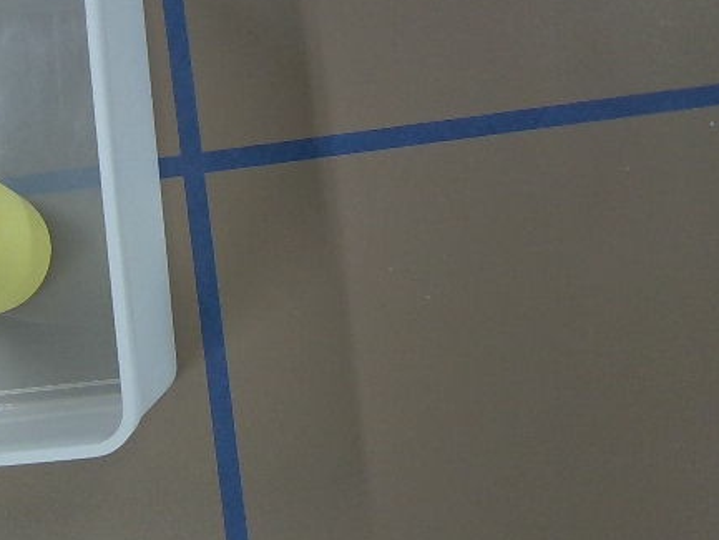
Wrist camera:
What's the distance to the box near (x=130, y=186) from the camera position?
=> Around 29.0 cm.
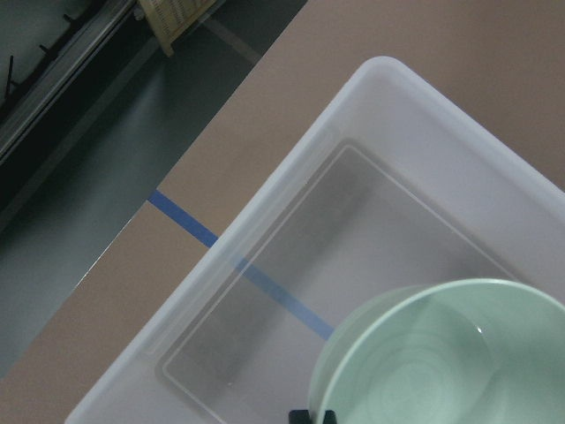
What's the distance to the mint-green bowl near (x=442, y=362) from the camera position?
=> Around 22.1 cm.
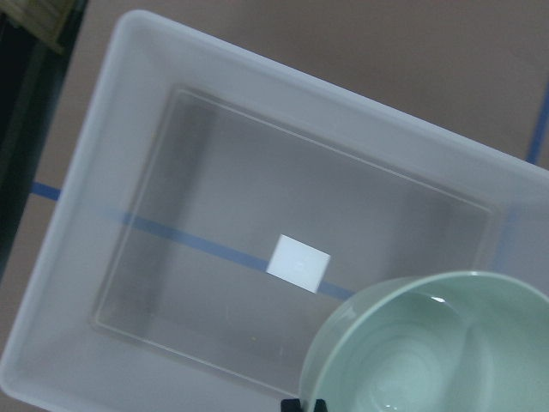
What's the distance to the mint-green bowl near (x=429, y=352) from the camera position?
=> Around 21.8 cm.
